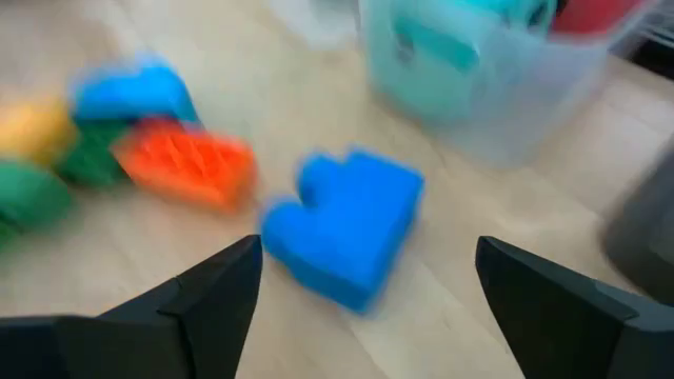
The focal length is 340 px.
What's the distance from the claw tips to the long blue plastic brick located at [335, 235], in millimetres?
34
